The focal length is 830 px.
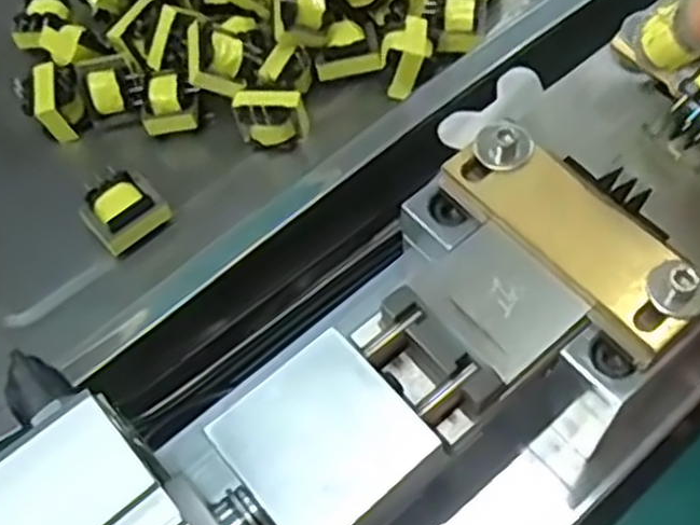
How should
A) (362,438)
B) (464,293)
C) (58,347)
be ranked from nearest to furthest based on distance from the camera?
(362,438), (464,293), (58,347)

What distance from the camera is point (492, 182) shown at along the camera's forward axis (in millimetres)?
224

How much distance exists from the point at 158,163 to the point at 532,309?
18.0cm

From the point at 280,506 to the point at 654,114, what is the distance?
14.9 centimetres

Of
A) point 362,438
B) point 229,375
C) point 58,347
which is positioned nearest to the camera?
point 362,438

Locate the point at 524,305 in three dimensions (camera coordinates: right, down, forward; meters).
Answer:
(0.045, 0.011, 0.211)

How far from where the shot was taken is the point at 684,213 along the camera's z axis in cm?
21.9

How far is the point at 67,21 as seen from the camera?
1.092 feet

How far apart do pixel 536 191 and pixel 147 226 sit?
140mm

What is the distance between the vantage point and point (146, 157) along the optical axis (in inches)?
12.99

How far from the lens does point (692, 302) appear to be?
200 millimetres

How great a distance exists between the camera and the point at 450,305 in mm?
211

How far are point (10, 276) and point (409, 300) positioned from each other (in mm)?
165

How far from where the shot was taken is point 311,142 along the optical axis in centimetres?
32.7

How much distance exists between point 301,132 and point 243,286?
6.2 cm

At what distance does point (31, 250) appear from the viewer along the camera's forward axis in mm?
307

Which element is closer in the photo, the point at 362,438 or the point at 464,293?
the point at 362,438

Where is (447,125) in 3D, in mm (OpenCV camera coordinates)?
(32, -46, 275)

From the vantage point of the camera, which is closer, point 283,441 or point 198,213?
point 283,441

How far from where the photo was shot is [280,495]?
0.602ft

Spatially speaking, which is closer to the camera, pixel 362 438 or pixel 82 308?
pixel 362 438

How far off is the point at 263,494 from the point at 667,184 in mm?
135

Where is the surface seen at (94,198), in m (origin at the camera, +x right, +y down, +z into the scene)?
(-0.087, -0.022, 0.286)
